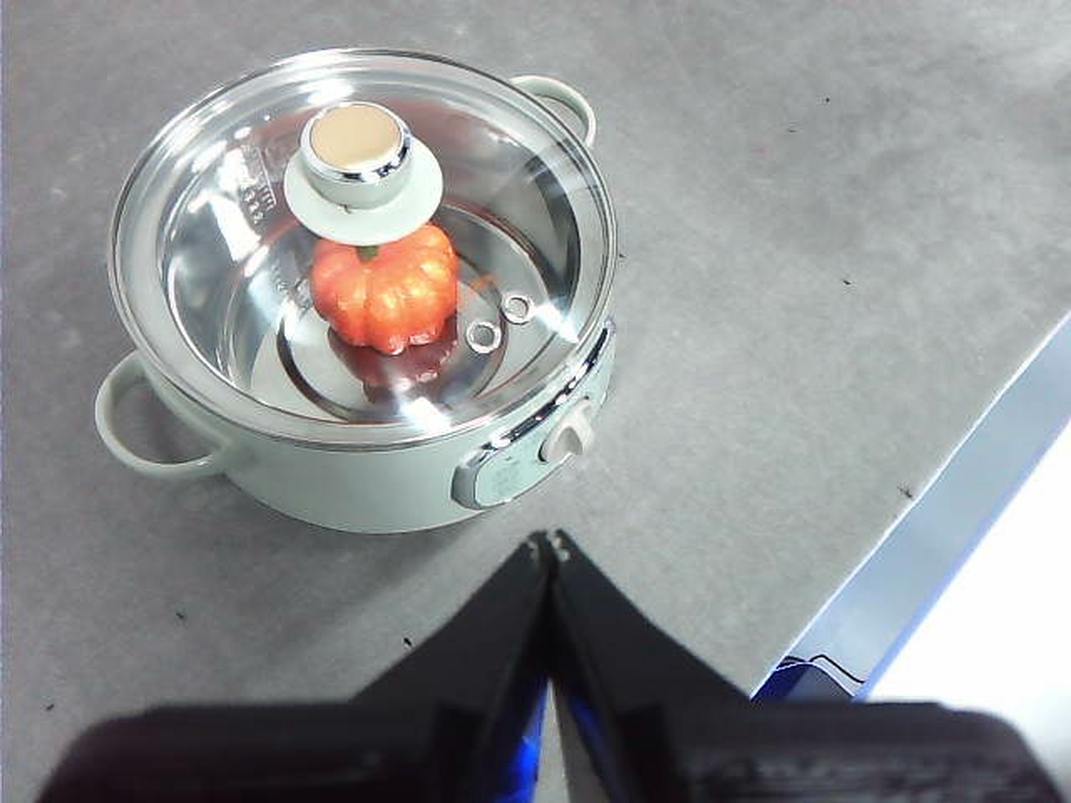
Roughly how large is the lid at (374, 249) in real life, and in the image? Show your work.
True size ≈ 24.0 cm
Endpoints: (112, 249), (614, 249)
Size in pixels = 614 − 112 = 502 px
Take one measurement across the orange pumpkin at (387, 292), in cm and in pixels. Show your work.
True size ≈ 7.7 cm
Endpoints: (314, 303), (455, 283)
Size in pixels = √((455 − 314)² + (303 − 283)²) = 142 px
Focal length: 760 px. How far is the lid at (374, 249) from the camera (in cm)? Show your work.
Distance = focal length × true size / size in pixels = 760 × 24.0 / 502 = 36.3 cm
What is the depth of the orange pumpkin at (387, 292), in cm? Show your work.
Distance = focal length × true size / size in pixels = 760 × 7.7 / 142 = 41.2 cm
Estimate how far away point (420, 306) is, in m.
0.420
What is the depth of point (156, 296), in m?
0.353
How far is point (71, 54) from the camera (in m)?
0.598
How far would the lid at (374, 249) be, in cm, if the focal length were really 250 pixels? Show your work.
Distance = focal length × true size / size in pixels = 250 × 24.0 / 502 = 12.0 cm
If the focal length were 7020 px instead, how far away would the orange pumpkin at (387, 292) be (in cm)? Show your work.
Distance = focal length × true size / size in pixels = 7020 × 7.7 / 142 = 380.7 cm
